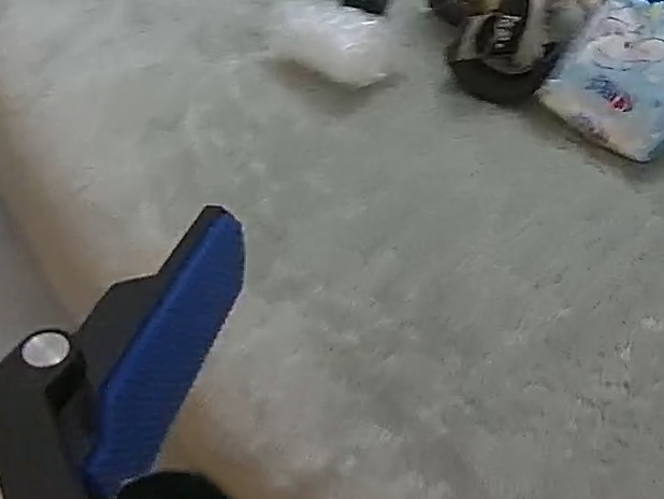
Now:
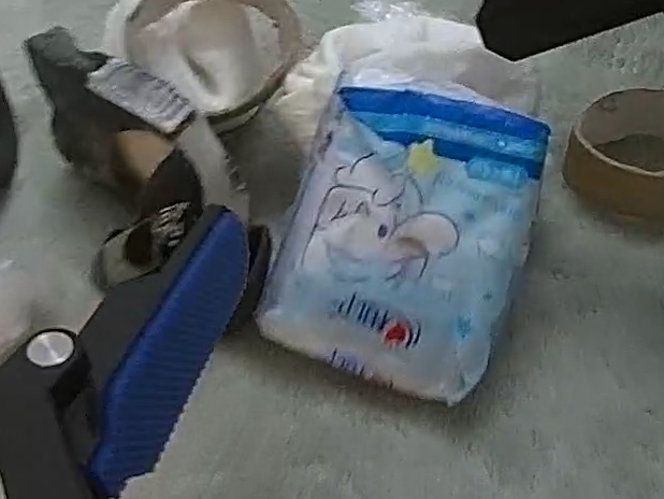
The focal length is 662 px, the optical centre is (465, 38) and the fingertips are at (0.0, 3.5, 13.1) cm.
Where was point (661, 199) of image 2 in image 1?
out of view
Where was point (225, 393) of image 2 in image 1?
[503, 129]
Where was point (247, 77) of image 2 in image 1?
out of view
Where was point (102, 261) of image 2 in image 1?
[457, 45]
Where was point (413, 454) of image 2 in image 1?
[604, 184]
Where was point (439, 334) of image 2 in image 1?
[643, 107]
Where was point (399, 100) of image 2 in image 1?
out of view
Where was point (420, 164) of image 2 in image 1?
[655, 13]
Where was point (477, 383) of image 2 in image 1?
[654, 157]
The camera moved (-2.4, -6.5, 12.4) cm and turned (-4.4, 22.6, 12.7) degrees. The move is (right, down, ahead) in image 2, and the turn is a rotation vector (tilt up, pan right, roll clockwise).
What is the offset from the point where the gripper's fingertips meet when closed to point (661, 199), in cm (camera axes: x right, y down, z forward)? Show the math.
Match in image 1: out of view, so can't triangulate
Depth by eye ≈ 19.1 cm
Right of the camera ≈ 6.0 cm
Down from the camera ≈ 4.9 cm
Offset = (right, down, depth) - fingertips = (6.0, 4.9, 19.1) - (0.0, 3.5, 13.1) = (6.0, 1.4, 6.0) cm
Between the fingers? no
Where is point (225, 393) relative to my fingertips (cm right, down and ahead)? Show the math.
Match in image 1: (503, 129)
Lens distortion: too large to triangulate
Depth by eye ≈ 14.4 cm
Right of the camera ≈ -6.2 cm
Down from the camera ≈ 9.1 cm
Offset = (right, down, depth) - fingertips = (-6.2, 9.1, 14.4) - (0.0, 3.5, 13.1) = (-6.2, 5.6, 1.3) cm
Between the fingers? no
